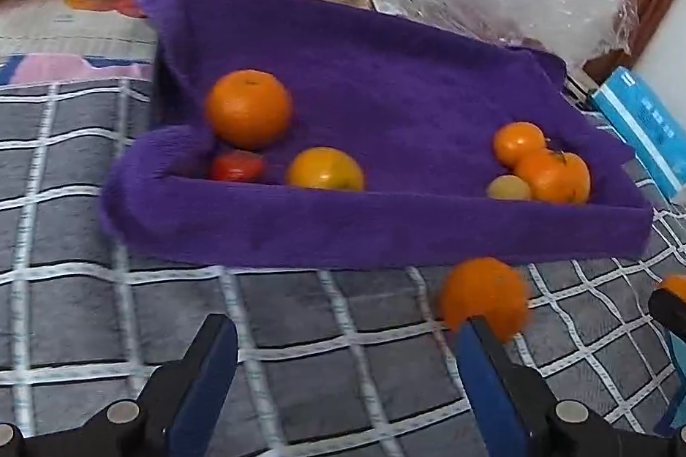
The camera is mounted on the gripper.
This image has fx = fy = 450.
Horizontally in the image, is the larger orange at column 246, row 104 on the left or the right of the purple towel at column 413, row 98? left
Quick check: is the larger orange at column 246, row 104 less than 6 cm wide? Yes.
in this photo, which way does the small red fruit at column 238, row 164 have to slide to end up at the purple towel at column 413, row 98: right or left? right
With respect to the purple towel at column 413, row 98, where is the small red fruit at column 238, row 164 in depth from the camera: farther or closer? closer
